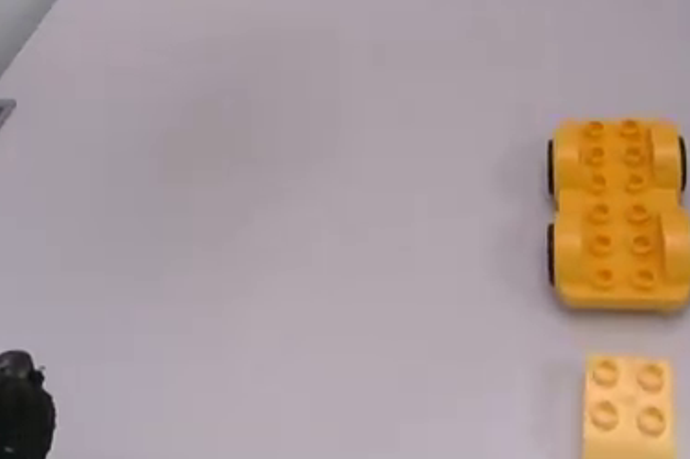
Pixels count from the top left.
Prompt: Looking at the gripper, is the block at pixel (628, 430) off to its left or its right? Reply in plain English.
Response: Aligning the TCP with the block at pixel (628, 430) requires a shift to the right.

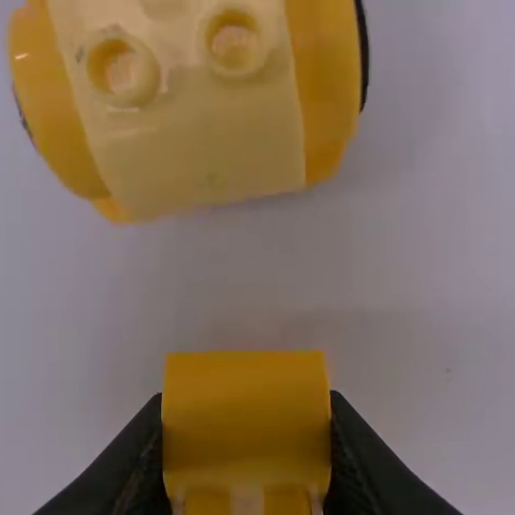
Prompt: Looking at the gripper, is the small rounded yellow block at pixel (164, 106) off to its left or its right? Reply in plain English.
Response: Aligning the TCP with the small rounded yellow block at pixel (164, 106) requires a shift to the left.

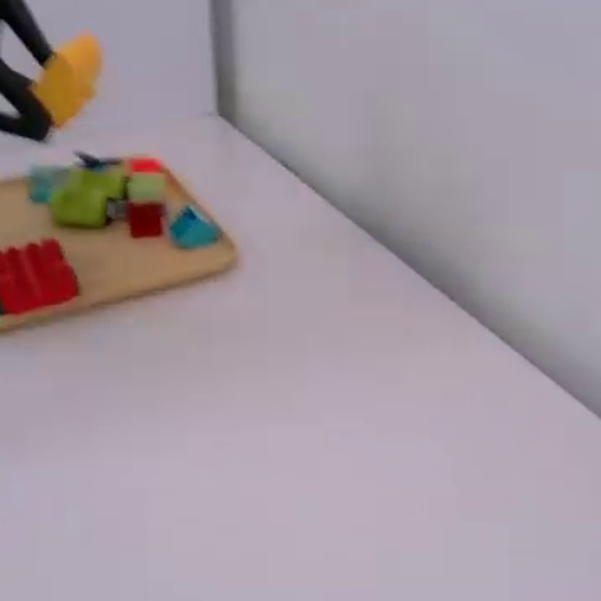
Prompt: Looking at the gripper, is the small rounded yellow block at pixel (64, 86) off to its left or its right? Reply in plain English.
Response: Aligning the TCP with the small rounded yellow block at pixel (64, 86) requires a shift to the left.

